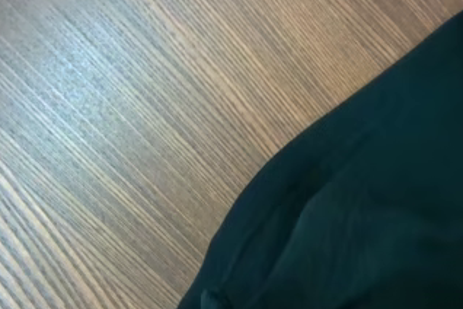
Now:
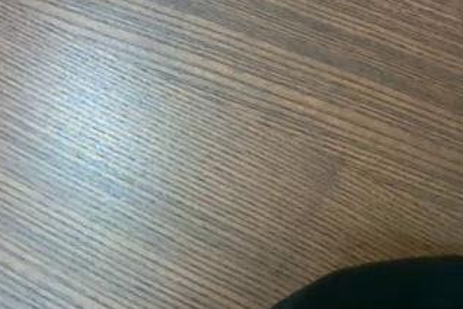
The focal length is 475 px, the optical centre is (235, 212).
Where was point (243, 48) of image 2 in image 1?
[406, 48]
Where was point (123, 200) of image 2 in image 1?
[313, 99]
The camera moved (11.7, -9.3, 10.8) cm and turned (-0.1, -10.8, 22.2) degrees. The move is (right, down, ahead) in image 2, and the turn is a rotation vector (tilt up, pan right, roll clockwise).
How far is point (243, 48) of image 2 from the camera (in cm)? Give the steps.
In image 1: (406, 48)
Lens distortion: small
Corrected for the turn = (406, 48) rotated by (0.1, 10.8, -22.2) degrees = (429, -40)
Parallax in x = 429 - 243 = 186 px
Pixels from centre = 429 - 235 = 194 px
Depth = (focal length * move right - pixels from centre * move ahead) / parallax = (475 * 11.7 - 194 * 10.8) / 186 = (5557.5 - 2095.2) / 186 = 3462.3 / 186 = 18.6 cm
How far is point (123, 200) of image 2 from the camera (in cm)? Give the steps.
In image 1: (313, 99)
Lens distortion: small
Corrected for the turn = (313, 99) rotated by (0.1, 10.8, -22.2) degrees = (355, 54)
Parallax in x = 355 - 123 = 232 px
Pixels from centre = 355 - 235 = 120 px
Depth = (focal length * move right - pixels from centre * move ahead) / parallax = (475 * 11.7 - 120 * 10.8) / 232 = (5557.5 - 1296) / 232 = 4261.5 / 232 = 18.4 cm
